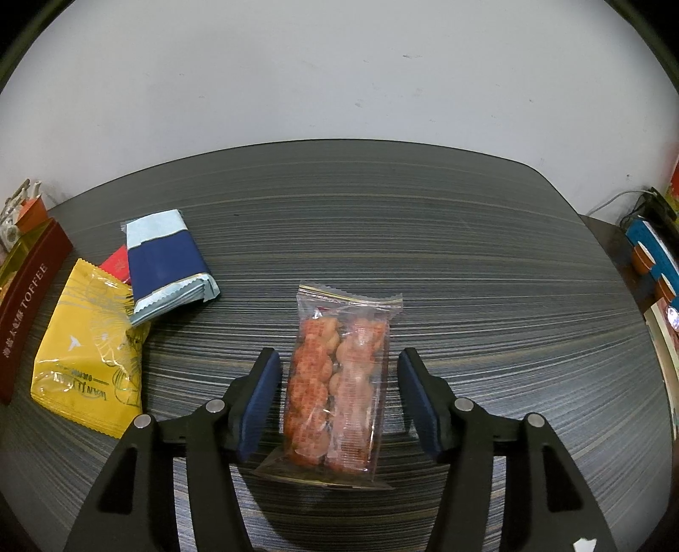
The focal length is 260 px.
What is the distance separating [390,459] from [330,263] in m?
0.120

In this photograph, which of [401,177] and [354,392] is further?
[401,177]

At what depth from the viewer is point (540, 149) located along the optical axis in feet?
0.945

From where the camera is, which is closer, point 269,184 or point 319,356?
point 319,356

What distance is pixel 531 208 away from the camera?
22.5 cm

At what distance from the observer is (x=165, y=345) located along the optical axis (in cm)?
13.0

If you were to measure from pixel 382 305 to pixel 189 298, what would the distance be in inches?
4.32

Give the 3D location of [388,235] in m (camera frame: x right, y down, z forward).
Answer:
(0.038, -0.038, 0.187)

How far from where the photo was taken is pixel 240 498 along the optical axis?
0.270ft

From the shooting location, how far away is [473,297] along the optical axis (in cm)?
15.1

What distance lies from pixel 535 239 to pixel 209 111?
1.375 feet

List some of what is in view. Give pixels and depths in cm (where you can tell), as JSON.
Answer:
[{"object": "yellow pack", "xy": [86, 361]}, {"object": "biscuit pack", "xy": [339, 382], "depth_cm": 10.0}]

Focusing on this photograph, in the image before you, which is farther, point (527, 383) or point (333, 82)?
point (333, 82)

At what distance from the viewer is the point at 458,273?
163 millimetres

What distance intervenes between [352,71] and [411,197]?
192mm

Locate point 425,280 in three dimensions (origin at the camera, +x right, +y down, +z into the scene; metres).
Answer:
(0.056, -0.004, 0.160)

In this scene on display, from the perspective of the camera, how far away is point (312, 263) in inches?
6.65

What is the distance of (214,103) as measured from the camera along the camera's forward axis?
261 mm
